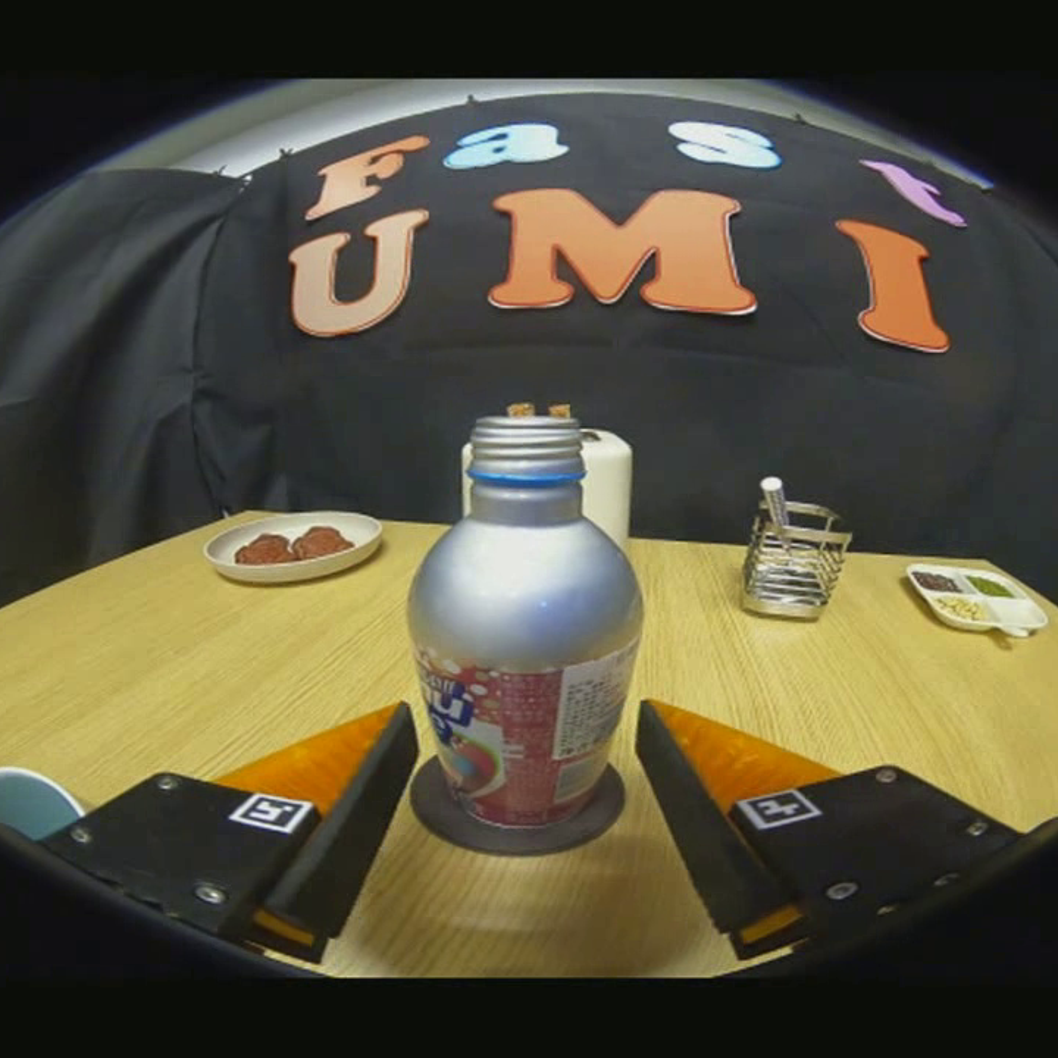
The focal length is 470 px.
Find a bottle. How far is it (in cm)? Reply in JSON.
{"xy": [522, 592], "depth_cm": 10.9}
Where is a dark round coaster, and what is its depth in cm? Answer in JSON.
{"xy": [444, 817], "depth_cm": 15.8}
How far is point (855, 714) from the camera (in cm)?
20.6
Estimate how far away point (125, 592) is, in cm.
36.7
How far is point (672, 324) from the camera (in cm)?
53.3
